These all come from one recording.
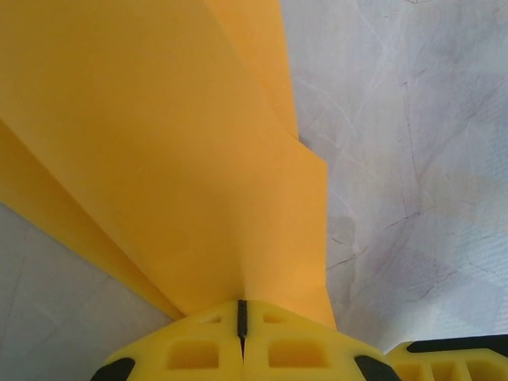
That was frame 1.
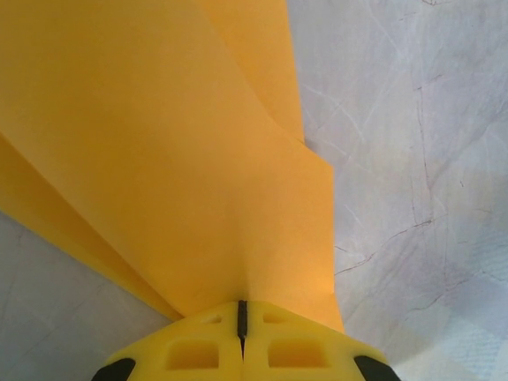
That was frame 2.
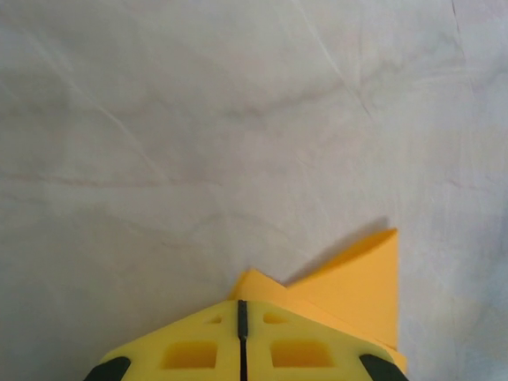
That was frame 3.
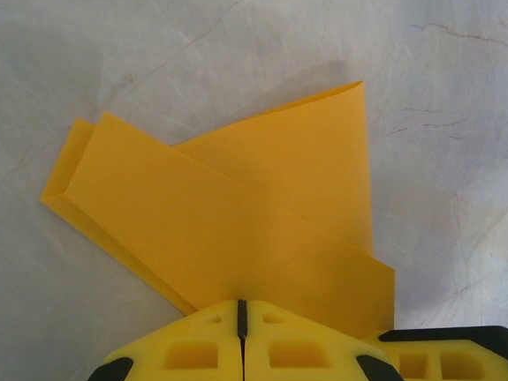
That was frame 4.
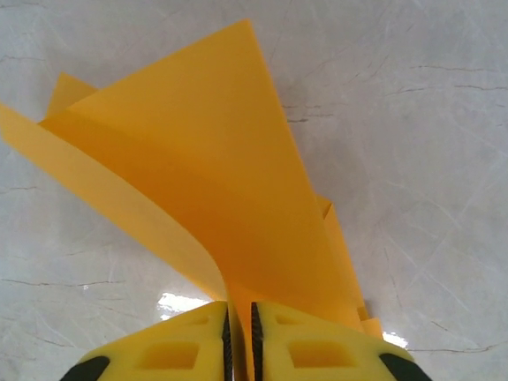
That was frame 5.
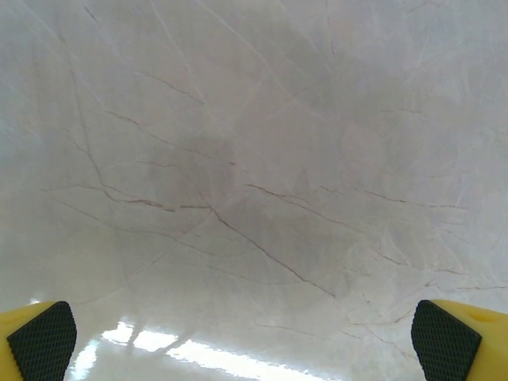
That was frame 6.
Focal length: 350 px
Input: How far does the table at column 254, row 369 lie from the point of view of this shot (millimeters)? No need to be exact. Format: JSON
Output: {"result_mm": 130}
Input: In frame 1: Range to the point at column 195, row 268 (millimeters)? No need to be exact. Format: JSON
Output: {"result_mm": 83}
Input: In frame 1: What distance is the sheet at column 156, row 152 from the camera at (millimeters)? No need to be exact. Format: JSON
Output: {"result_mm": 69}
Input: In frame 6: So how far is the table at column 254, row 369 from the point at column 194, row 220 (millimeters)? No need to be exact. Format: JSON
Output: {"result_mm": 61}
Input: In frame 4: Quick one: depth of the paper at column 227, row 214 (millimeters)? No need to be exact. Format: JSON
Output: {"result_mm": 84}
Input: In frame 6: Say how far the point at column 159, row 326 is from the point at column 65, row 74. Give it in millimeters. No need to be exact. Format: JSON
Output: {"result_mm": 92}
